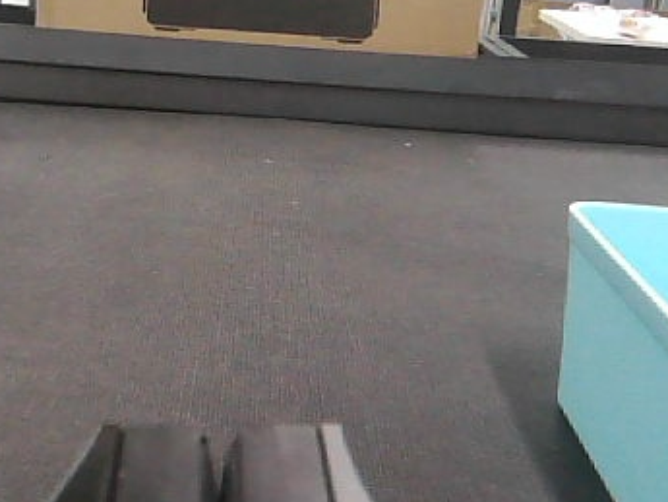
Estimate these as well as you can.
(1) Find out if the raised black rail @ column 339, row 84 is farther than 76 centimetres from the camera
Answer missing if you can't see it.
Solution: yep
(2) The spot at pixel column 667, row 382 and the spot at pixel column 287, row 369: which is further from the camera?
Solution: the spot at pixel column 287, row 369
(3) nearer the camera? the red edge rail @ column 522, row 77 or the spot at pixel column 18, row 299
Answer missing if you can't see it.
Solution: missing
